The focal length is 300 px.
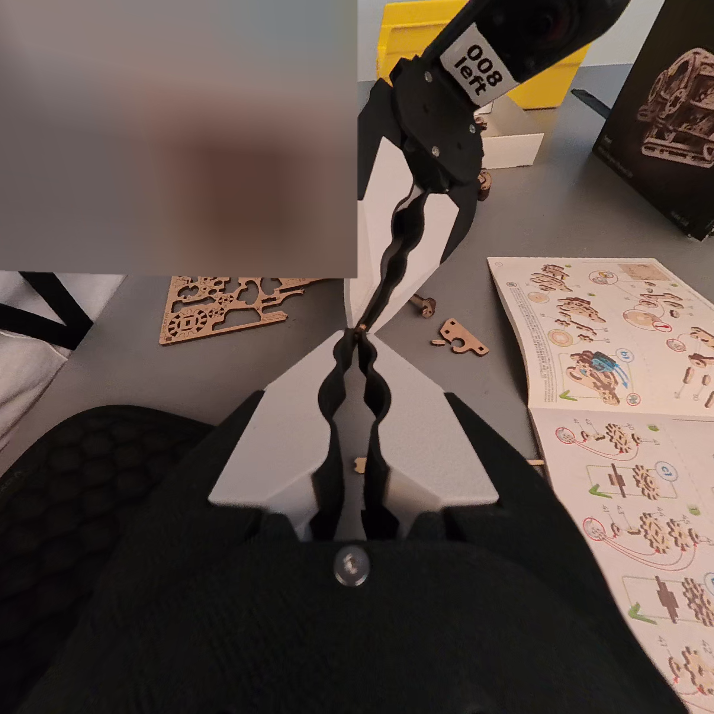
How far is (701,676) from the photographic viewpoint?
0.386 feet

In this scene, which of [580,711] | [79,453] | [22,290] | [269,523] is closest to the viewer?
[580,711]

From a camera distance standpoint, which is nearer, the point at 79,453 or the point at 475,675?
the point at 475,675

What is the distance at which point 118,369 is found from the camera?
0.22 meters

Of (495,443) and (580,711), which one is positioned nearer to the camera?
(580,711)

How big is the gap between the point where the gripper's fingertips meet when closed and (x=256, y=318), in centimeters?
12.2

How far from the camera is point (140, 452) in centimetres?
16.3

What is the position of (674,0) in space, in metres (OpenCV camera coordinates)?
(0.289, -0.324, 0.272)

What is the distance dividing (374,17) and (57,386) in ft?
5.64

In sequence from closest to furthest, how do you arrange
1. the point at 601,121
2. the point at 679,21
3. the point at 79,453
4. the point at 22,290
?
the point at 79,453 < the point at 22,290 < the point at 679,21 < the point at 601,121

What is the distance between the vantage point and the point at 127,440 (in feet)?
0.55

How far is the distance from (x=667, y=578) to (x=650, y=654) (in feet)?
0.11

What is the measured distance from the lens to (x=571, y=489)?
158 mm

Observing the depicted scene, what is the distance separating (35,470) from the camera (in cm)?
16.0

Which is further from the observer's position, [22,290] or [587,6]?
[22,290]

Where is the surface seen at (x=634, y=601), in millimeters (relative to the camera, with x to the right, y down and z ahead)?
(122, 107, 132)

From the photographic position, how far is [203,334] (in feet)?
0.76

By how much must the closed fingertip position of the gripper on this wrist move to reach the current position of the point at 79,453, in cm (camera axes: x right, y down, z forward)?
(-15.0, 6.6, 1.1)

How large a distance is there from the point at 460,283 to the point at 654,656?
0.23m

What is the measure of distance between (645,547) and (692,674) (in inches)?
1.67

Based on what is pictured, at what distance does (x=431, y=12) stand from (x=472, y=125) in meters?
0.56

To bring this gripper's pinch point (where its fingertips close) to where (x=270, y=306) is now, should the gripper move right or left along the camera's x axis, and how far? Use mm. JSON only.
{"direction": "left", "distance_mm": 70}

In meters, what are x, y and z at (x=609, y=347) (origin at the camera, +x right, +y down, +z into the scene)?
(0.163, -0.006, 0.193)

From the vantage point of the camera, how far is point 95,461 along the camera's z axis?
0.16 metres

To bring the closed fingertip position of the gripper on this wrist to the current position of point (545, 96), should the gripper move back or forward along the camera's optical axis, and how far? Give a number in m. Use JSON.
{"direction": "forward", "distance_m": 0.305}

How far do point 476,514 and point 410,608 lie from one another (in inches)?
0.93

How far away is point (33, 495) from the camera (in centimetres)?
15.2
